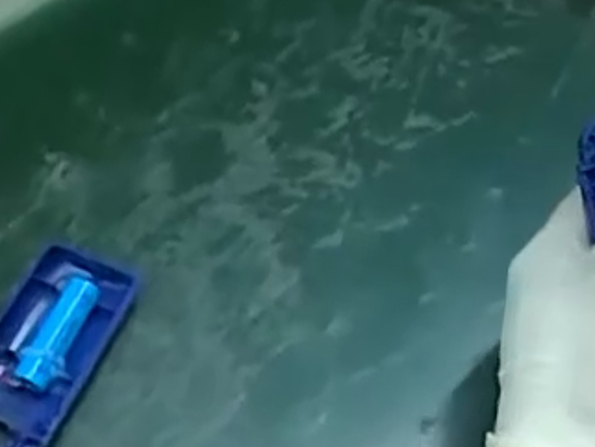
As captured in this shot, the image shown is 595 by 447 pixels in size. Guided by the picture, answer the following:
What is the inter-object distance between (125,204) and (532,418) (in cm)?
22.0

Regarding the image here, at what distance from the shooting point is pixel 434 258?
18.06 inches

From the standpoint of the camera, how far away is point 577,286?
1.108 ft

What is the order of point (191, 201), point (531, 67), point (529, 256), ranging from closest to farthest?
point (529, 256), point (191, 201), point (531, 67)

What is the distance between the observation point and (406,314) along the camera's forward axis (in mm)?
441

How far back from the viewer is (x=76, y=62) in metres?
0.496

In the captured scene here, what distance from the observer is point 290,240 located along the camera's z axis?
463 mm

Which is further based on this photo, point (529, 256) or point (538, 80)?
point (538, 80)

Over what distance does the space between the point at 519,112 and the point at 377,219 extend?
3.70 inches

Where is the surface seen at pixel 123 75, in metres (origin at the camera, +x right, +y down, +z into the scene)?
(-0.083, -0.071, 0.502)

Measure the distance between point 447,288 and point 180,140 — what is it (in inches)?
5.72

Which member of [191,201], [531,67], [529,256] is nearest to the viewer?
[529,256]

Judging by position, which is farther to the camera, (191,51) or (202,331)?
(191,51)

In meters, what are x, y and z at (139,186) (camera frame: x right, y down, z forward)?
(-0.072, -0.017, 0.478)

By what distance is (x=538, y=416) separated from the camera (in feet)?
1.063

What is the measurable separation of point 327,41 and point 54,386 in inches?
8.63

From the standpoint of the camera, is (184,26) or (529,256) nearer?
(529,256)

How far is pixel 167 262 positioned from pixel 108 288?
0.030 meters

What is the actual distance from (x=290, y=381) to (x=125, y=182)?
12.5 cm

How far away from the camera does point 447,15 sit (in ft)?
1.755

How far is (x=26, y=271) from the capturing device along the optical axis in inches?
17.41

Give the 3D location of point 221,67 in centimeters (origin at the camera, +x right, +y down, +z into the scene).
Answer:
(-3.7, -7.6, 51.6)

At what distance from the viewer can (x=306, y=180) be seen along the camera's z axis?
19.03 inches
